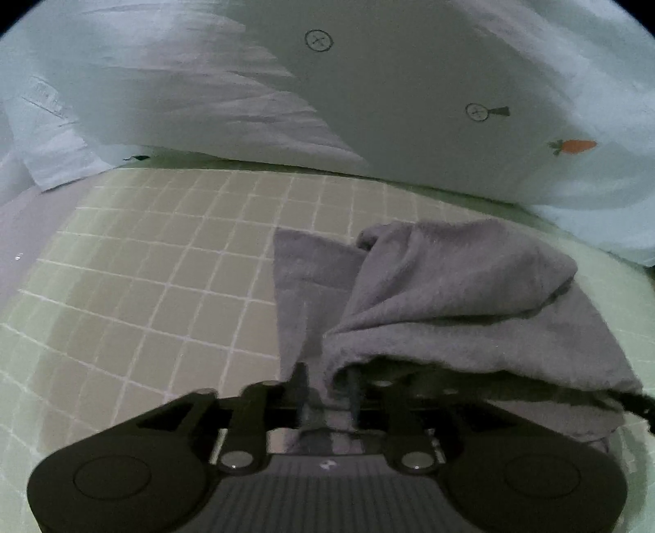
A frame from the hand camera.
<question>What is the depth value of point (209, 310)?
[1] 15.1 in [2] 9.1 in</question>
<answer>2</answer>
<question>I need to know: is point (491, 69) nearer the camera than point (490, 139) is?
[1] No [2] Yes</question>
<answer>2</answer>
<question>If I'm looking through this camera, how far away is point (137, 137)?
[1] 7.1 in [2] 35.2 in [3] 12.1 in [4] 20.6 in</question>
<answer>3</answer>
<question>Please tell me the depth of point (503, 174) as seen from the camera.
[1] 7.9 in [2] 13.5 in</question>
<answer>2</answer>
